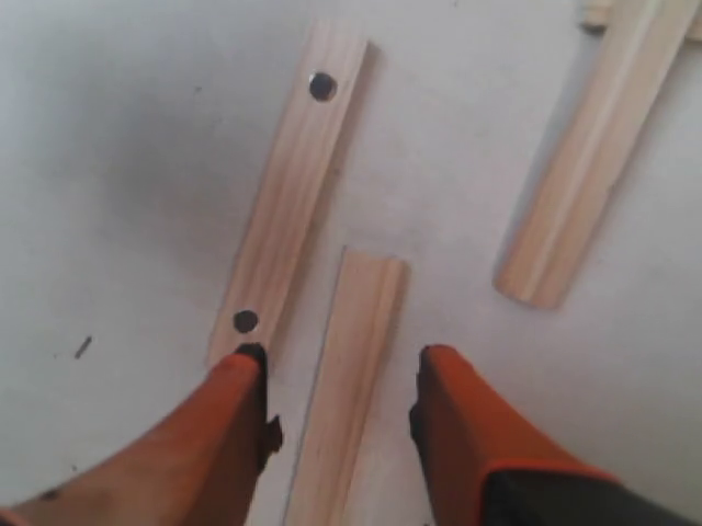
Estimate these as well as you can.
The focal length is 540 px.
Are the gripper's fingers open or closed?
Open, with a gap between them
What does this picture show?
It shows a gripper's orange and black fingers over a pale surface with flat wooden pieces lying on it.
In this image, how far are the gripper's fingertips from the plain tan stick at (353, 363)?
4.8 cm
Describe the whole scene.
Several light wooden strips lie on a pale grey-white surface, and one of them has a dark round spot near each end. Two blurry orange and black gripper fingers reach in from the bottom of the view. A few small dark specks are scattered on the surface.
